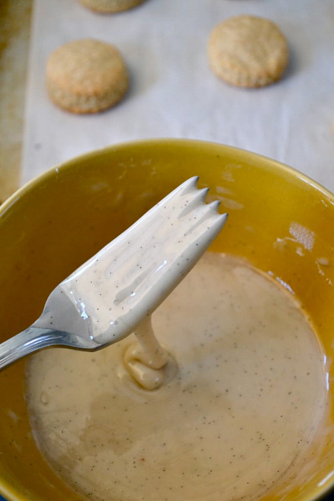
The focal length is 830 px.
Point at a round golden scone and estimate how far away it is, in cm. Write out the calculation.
Position in the image: (86, 76)
Edges: (46, 78), (127, 75)
Span in the image = √((127 − 46)² + (78 − 75)²) = 81 px
True span ≈ 5.5 cm
Depth = focal length × true span / span in the image = 830 × 5.5 / 81 = 56.4 cm
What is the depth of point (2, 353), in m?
0.347
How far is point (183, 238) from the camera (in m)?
0.369
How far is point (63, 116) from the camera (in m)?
0.560
